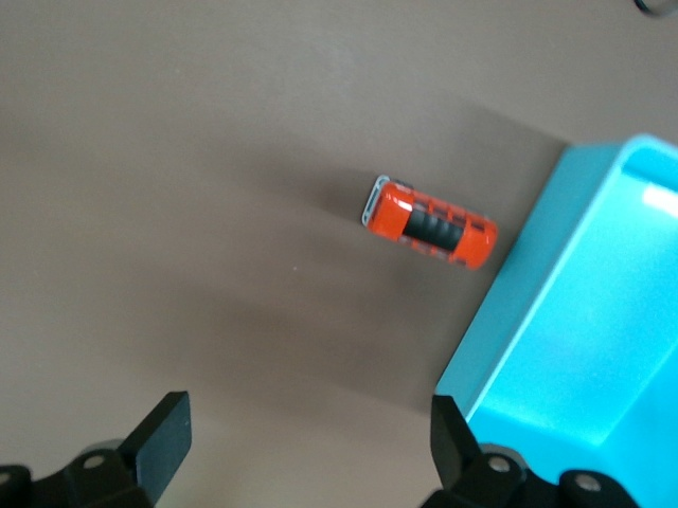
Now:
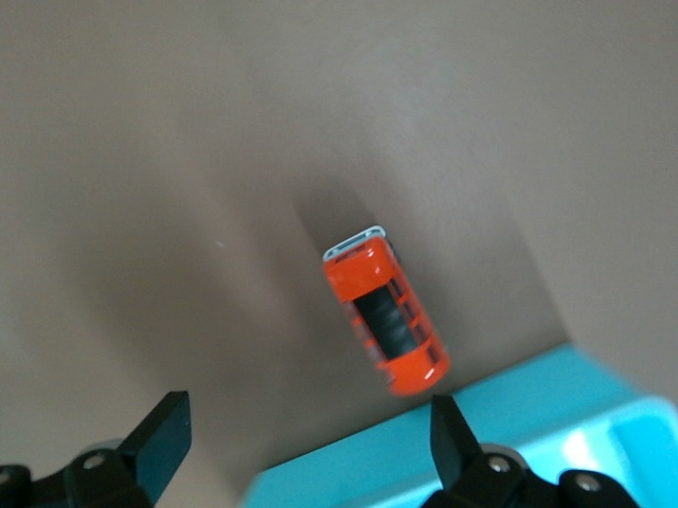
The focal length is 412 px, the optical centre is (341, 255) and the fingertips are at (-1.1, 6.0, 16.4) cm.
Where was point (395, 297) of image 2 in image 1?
[426, 211]
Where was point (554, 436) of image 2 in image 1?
[589, 207]
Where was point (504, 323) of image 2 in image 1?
[512, 168]
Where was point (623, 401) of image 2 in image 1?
[617, 153]
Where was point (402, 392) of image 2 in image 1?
[478, 263]
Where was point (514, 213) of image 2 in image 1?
[458, 94]
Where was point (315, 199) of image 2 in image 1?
[329, 192]
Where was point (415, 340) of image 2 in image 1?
[459, 226]
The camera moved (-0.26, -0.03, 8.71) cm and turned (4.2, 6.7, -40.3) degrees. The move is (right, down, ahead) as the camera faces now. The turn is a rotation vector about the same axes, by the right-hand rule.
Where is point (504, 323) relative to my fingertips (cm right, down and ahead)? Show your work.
Match in image 1: (512, 168)
Lens distortion: small
Without the rotation = (512, 168) rotated by (-4.2, -6.7, 40.3) degrees = (466, 309)
Disparity in x = 466 - 504 = -38 px
Pixels from centre = 466 - 341 = 125 px
Depth = (focal length × move right - pixels from centre × move ahead) / disparity = (412 × (-0.26) - 125 × 8.71) / (-38) = (-107.12 - 1088.75) / (-38) = -1195.87 / (-38) = 31.5 cm
Right of the camera = (x - centre x) × depth / focal length = (504 - 341) × 31.5 / 412 = 12.5 cm
Down from the camera = (y - centre y) × depth / focal length = (323 - 255) × 31.5 / 412 = 5.2 cm
From the fingertips = (right, down, depth) - fingertips = (12.5, 5.2, 31.5) - (-1.1, 6.0, 16.4) = (13.6, -0.8, 15.1) cm
Would closing now pinch that exact spot? no
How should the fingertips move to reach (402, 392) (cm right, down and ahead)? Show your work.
Match in image 1: (478, 263)
Lens distortion: small
Without the rotation = (478, 263) rotated by (-4.2, -6.7, 40.3) degrees = (384, 360)
Disparity in y = 360 - 392 = -32 px
Pixels from centre = 360 - 255 = 105 px
Depth = (focal length × move down - pixels from centre × move ahead) / disparity = (412 × (-0.03) - 105 × 8.71) / (-32) = (-12.36 - 914.55) / (-32) = -926.91 / (-32) = 29.0 cm
Right of the camera = (x - centre x) × depth / focal length = (402 - 341) × 29.0 / 412 = 4.3 cm
Down from the camera = (y - centre y) × depth / focal length = (392 - 255) × 29.0 / 412 = 9.6 cm
From the fingertips = (right, down, depth) - fingertips = (4.3, 9.6, 29.0) - (-1.1, 6.0, 16.4) = (5.4, 3.6, 12.6) cm
Would closing now pinch that exact spot? no
